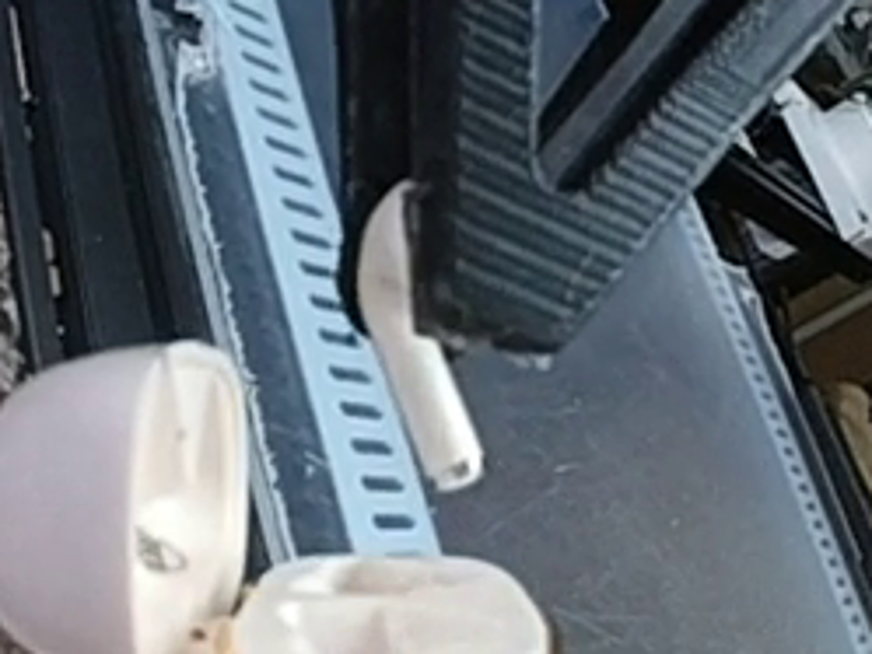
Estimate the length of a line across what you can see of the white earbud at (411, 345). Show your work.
Physical size ≈ 3.1 cm
Opposite edges: (375, 211), (451, 491)
Size in pixels = √((451 − 375)² + (491 − 211)²) = 290 px
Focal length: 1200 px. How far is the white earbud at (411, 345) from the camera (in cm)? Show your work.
Distance from the camera = focal length × physical size ÷ size in pixels = 1200 × 3.1 ÷ 290 = 12.8 cm
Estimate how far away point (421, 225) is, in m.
0.112
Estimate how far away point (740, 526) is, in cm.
49.5
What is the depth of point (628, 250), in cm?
11.5
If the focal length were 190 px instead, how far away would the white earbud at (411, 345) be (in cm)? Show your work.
Distance from the camera = focal length × physical size ÷ size in pixels = 190 × 3.1 ÷ 290 = 2.0 cm
